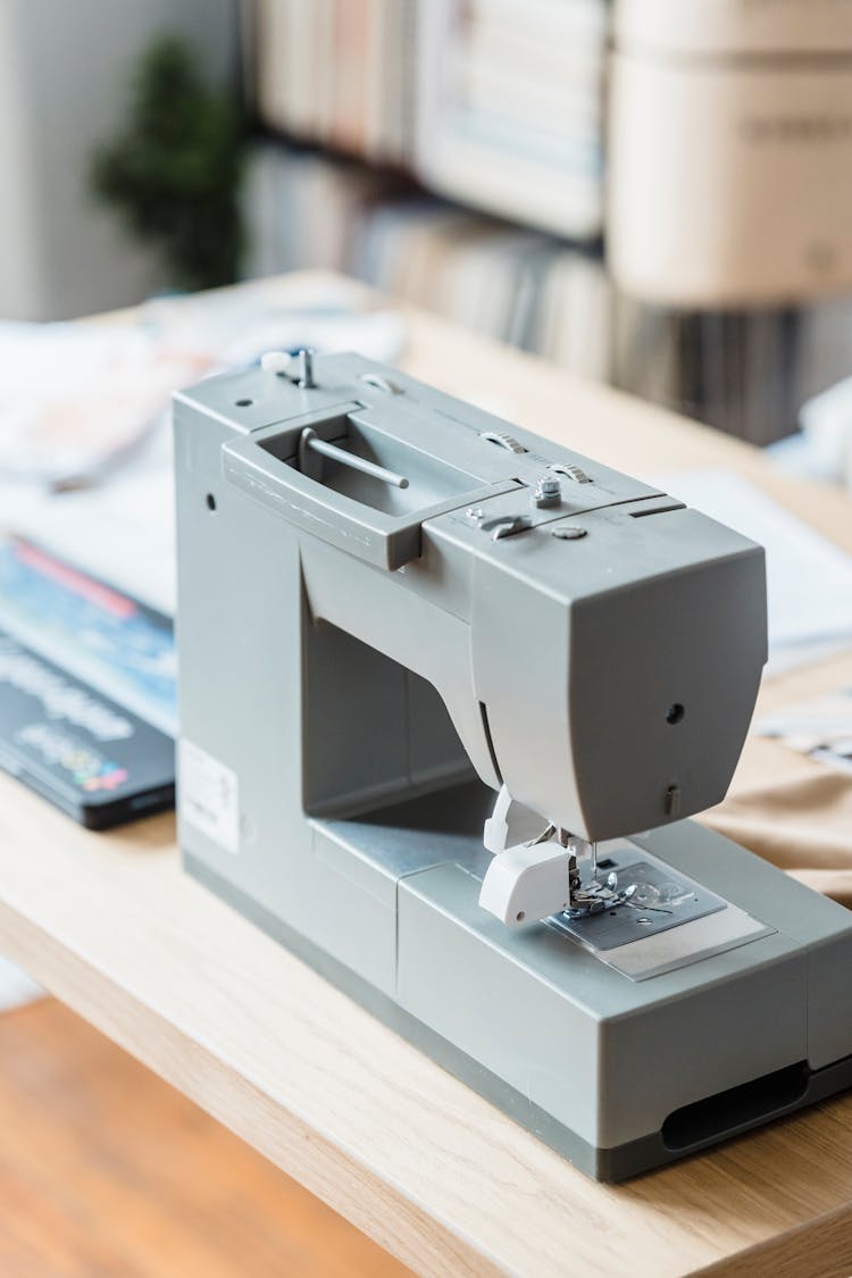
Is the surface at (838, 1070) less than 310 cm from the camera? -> Yes
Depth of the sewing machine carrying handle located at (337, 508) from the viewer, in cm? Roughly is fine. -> Approximately 125 cm
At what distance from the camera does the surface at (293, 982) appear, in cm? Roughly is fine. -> Approximately 135 cm
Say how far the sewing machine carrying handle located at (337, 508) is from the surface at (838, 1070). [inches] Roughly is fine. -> Approximately 13 in
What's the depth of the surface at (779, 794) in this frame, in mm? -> Approximately 1471 mm
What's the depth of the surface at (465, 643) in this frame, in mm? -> Approximately 1218 mm
